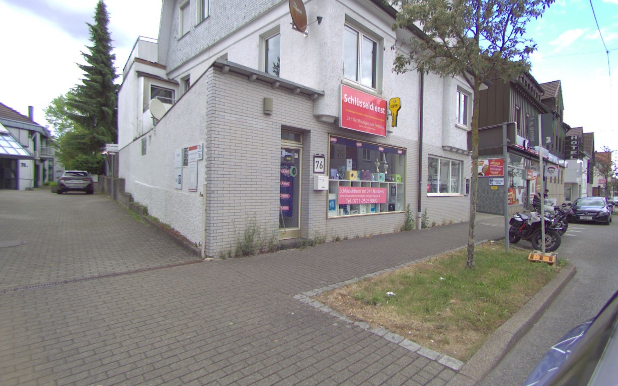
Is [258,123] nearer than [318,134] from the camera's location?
Yes

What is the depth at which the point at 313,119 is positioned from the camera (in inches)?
295

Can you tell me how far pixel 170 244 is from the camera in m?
6.80

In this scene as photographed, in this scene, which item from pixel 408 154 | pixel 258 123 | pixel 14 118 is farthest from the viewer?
pixel 14 118

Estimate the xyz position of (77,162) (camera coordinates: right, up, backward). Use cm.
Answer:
(-1893, 213, -2661)

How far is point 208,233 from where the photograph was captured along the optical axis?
5813 mm

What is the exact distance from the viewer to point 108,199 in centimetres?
1706

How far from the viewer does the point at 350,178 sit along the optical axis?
879cm

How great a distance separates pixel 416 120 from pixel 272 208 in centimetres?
683

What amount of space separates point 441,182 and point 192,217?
1071 cm

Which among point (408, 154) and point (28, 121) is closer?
point (408, 154)

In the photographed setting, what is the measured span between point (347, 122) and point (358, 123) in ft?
1.59

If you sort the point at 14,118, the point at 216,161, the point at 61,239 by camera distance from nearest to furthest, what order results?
the point at 216,161 < the point at 61,239 < the point at 14,118

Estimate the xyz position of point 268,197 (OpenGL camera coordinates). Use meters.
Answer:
(-0.75, -0.16, -6.67)

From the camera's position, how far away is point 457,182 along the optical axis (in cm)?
1423

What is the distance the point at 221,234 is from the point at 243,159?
4.69 feet

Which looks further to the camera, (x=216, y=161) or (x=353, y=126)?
(x=353, y=126)

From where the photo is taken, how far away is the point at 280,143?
681cm

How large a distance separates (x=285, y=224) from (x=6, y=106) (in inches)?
1270

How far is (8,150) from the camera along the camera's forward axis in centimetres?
2336

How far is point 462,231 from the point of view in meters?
10.5

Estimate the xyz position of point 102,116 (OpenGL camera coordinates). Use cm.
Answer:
(-1340, 466, -2115)

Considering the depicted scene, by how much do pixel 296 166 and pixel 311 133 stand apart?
2.95 feet
